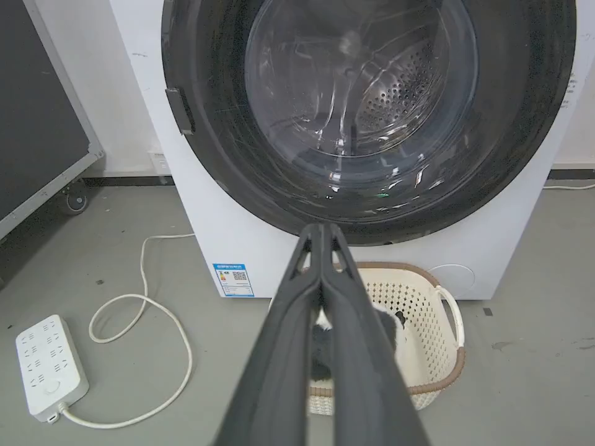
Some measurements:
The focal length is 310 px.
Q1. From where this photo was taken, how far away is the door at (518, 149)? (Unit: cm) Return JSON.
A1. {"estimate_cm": 36.0}

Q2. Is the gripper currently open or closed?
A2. It appears closed.

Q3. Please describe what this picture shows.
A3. The picture shows a gripper in front of a white front-loading washing machine with a dark round door, with a cream basket holding some fabric on the grey floor below and a white power strip to the left.

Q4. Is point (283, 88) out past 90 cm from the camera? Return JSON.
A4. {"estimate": false}

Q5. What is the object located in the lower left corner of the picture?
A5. It is a white power strip with a white cord attached.

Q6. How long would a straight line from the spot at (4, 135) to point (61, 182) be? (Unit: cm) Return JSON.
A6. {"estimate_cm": 21.7}

